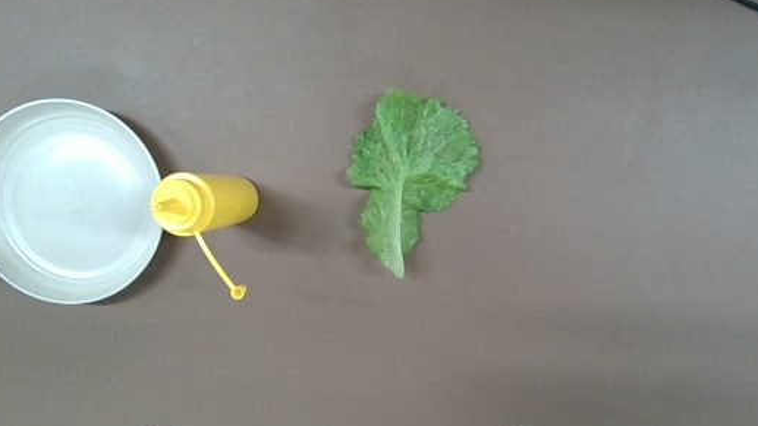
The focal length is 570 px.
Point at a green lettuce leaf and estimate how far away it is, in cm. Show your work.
Location: (415, 155)
Opposite edges: (363, 226), (448, 107)
Apparent size = √((448 - 363)² + (226 - 107)²) = 146 px
True size ≈ 13.9 cm
Distance from the camera = focal length · true size / apparent size = 570 · 13.9 / 146 = 54.3 cm
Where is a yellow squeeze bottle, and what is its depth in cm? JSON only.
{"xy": [191, 204], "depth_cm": 41.3}
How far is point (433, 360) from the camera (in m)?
0.573
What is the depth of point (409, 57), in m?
0.542
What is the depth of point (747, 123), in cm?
53.6
